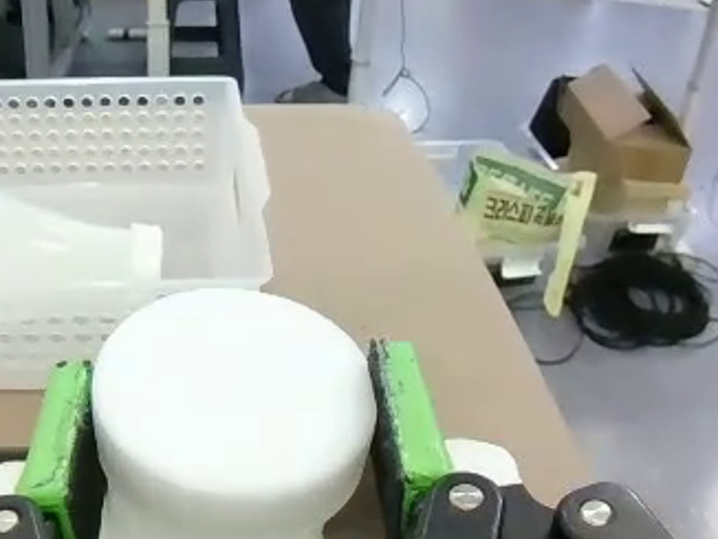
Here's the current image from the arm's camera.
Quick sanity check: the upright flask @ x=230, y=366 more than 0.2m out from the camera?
No

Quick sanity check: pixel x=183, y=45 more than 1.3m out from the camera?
Yes

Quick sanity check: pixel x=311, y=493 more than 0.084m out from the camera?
Yes

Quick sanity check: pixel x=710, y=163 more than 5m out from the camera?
No

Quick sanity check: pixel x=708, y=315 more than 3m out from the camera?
No

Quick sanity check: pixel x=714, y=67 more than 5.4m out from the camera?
No

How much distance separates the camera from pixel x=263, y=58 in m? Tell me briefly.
Looks like 2.87m.

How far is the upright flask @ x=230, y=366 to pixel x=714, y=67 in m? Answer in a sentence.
That's roughly 3.94m.

